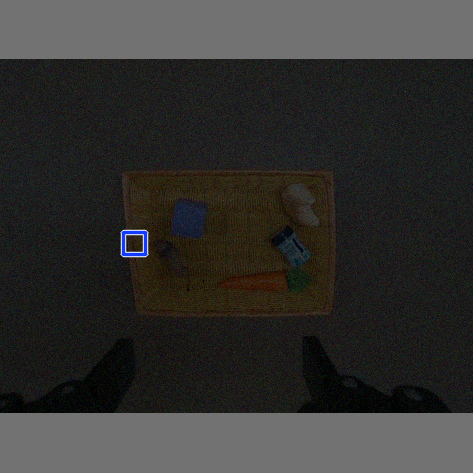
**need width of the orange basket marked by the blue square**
approximately 15.6 inches

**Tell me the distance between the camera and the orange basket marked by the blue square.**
approximately 21.3 inches

